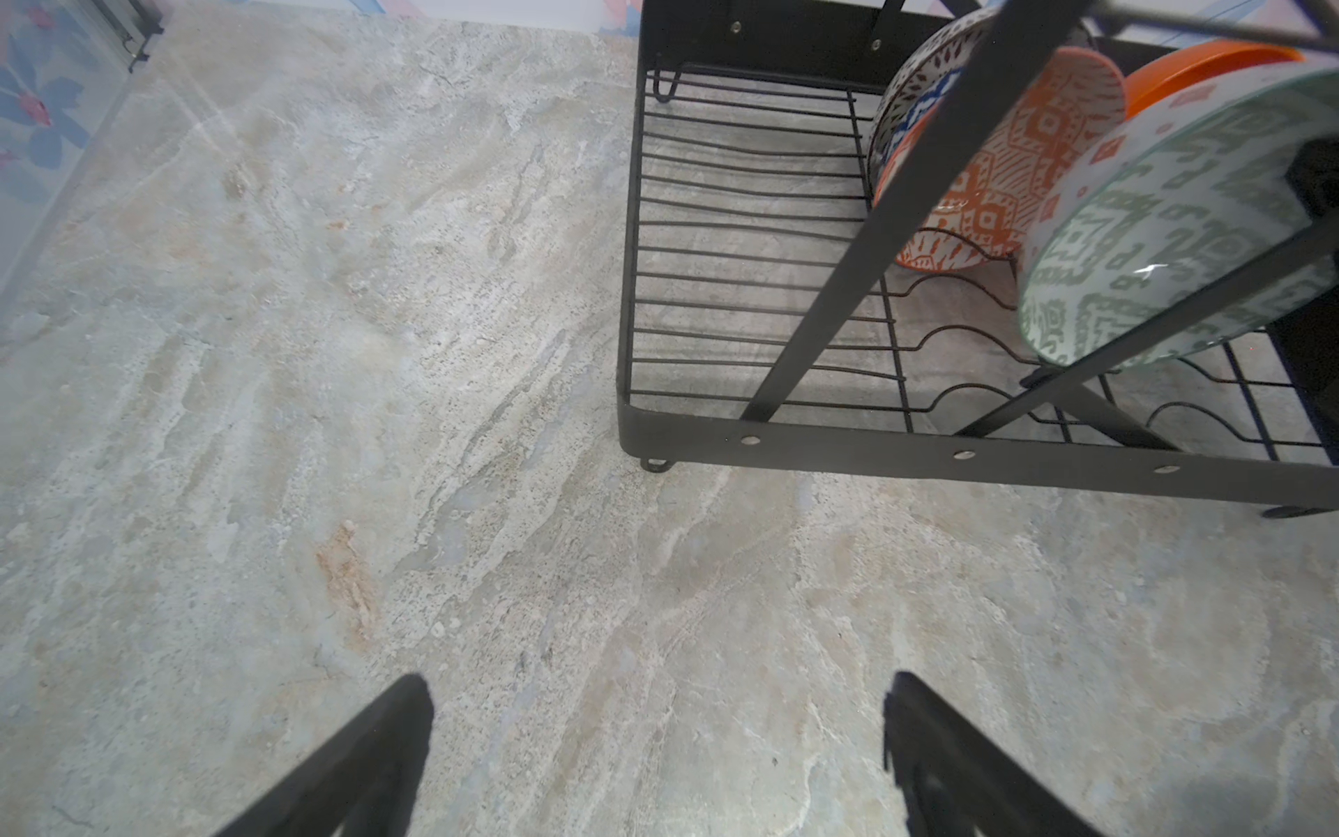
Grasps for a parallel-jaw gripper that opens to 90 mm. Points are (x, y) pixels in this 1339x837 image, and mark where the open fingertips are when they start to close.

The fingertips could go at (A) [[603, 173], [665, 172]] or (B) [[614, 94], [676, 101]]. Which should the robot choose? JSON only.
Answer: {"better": "A", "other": "off_balance"}

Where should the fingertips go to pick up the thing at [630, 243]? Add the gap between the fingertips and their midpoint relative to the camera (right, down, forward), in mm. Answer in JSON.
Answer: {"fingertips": [[612, 178], [658, 183]], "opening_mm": 26, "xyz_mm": [-14, -131, 268]}

